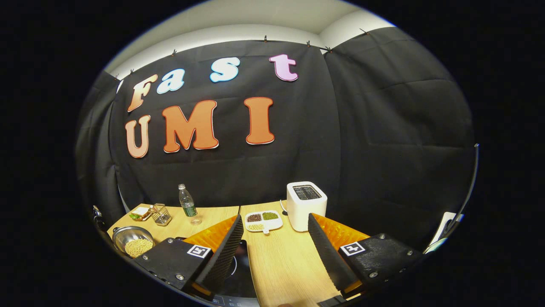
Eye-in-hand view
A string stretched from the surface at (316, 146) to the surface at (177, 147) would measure 88 cm.
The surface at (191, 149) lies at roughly 69 cm from the camera.
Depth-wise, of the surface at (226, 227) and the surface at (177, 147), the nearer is the surface at (226, 227).
